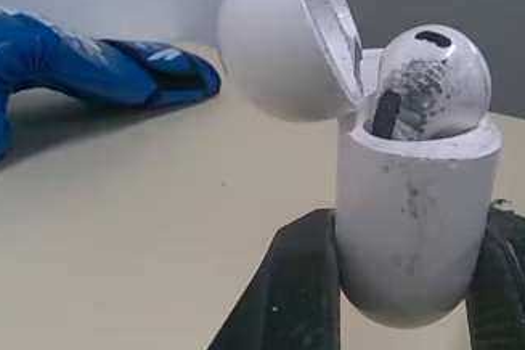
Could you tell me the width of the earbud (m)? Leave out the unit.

0.013

